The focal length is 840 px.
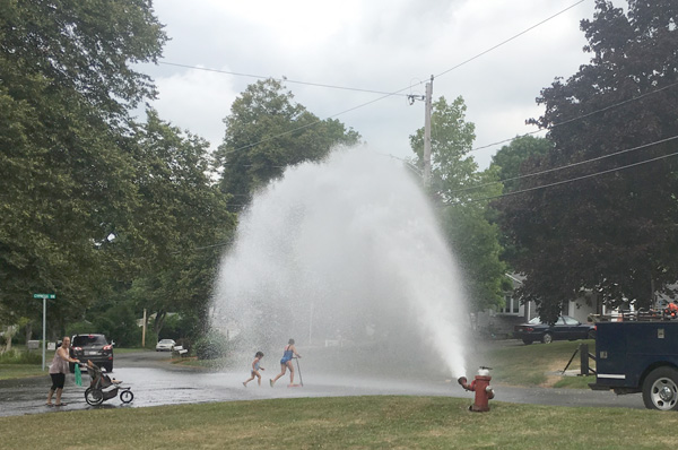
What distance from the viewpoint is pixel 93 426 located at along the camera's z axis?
51.8 feet

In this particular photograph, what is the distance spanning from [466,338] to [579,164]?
8121mm

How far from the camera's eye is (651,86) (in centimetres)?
3234

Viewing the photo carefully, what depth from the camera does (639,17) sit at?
112 ft

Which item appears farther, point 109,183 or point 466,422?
point 109,183

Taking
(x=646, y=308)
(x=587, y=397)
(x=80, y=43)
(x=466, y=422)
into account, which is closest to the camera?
(x=466, y=422)

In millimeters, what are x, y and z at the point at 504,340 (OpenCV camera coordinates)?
(10630, 7437, 53969)

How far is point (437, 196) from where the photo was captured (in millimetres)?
35438

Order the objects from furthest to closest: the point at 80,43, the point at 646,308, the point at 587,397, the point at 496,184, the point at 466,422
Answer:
1. the point at 496,184
2. the point at 646,308
3. the point at 80,43
4. the point at 587,397
5. the point at 466,422

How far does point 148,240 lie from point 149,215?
2.73 ft

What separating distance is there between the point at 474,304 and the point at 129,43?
70.8ft

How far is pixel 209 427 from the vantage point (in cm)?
1473

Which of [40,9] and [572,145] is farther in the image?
[572,145]

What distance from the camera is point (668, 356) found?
15164mm

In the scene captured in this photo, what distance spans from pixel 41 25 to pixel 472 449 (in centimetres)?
1758

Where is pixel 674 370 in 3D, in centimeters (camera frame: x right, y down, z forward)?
(603, 261, 1512)

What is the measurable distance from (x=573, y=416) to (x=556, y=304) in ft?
70.6

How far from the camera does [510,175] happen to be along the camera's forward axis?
259 feet

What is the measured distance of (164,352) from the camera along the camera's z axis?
75.8 metres

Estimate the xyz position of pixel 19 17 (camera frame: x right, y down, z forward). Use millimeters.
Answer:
(-8356, -5428, 22000)

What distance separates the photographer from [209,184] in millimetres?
31078

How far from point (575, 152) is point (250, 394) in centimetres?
1752
